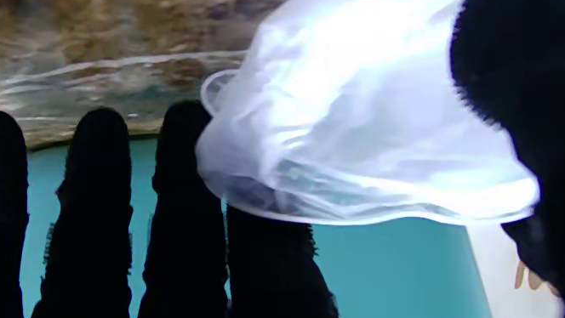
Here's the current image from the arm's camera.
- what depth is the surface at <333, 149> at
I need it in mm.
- 116mm
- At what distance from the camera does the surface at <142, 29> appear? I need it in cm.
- 8.9cm
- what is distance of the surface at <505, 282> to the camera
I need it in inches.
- 26.7in
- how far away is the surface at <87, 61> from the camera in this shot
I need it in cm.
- 10.1cm
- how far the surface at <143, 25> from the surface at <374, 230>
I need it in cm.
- 16.8cm
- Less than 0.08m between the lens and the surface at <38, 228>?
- No
